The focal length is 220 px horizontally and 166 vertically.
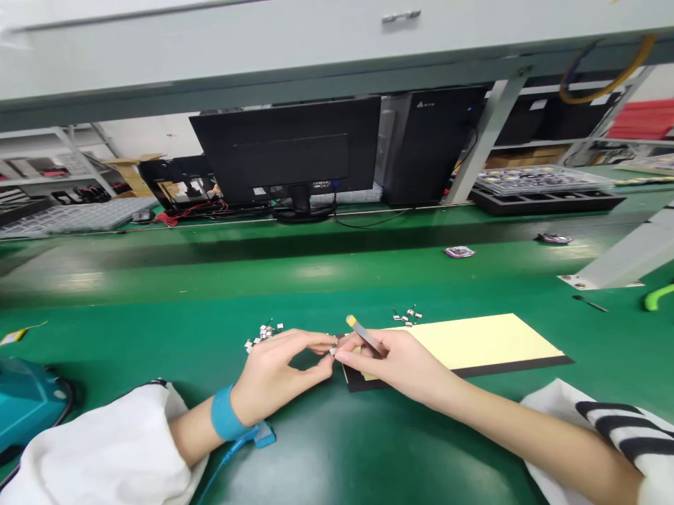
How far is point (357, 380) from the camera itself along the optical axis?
0.251 metres

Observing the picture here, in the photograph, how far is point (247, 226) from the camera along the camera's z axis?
65.3 centimetres

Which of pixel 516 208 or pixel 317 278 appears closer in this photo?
pixel 317 278

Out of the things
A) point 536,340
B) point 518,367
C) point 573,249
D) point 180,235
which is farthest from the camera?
point 180,235

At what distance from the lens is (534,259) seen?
1.581 ft

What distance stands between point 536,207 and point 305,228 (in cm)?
61.4

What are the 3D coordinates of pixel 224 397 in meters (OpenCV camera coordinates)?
(-0.103, 0.177, 0.183)

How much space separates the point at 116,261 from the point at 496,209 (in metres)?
1.043

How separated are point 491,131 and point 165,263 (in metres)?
0.902

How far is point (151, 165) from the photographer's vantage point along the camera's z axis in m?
0.557

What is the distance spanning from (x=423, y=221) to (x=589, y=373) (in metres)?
0.482

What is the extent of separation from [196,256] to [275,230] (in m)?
0.242

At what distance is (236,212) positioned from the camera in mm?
701

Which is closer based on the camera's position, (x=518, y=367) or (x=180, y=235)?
(x=518, y=367)

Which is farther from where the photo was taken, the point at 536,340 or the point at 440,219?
the point at 440,219

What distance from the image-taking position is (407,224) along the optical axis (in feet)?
2.113

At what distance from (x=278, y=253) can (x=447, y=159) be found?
566mm

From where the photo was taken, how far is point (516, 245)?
20.79 inches

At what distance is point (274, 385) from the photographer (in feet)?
0.583

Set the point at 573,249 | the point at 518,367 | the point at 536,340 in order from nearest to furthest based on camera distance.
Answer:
the point at 518,367, the point at 536,340, the point at 573,249

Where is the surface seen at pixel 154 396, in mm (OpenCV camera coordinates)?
(-169, 178, 176)

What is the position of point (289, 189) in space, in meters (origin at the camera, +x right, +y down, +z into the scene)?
(-0.143, -0.248, 0.640)

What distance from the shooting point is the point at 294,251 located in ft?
2.079
